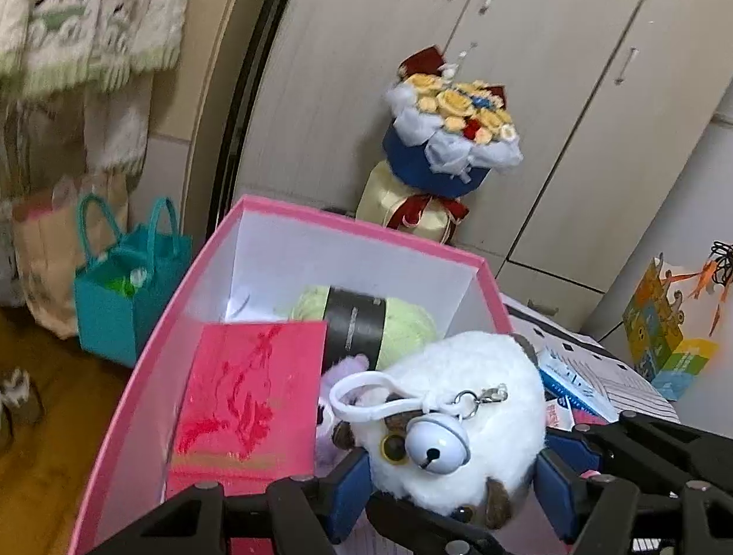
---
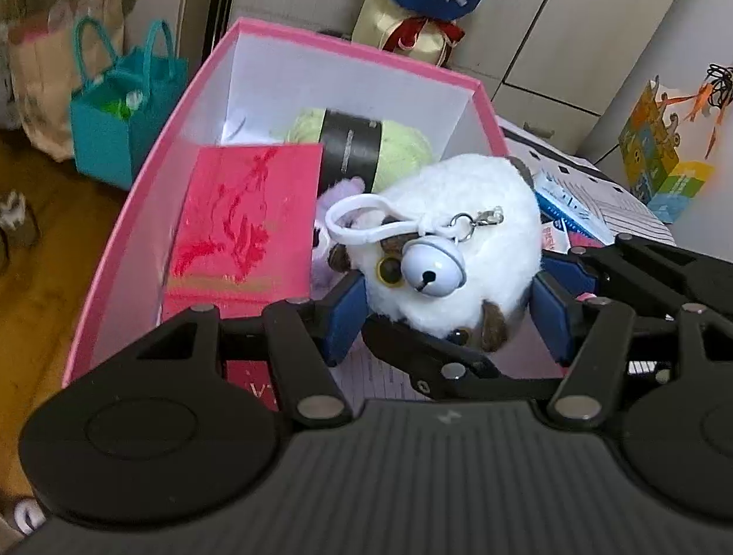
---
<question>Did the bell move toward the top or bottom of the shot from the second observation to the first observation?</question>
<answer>Bottom.</answer>
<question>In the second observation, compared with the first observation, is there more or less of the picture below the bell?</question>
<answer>More.</answer>
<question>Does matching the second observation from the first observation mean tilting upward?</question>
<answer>No.</answer>
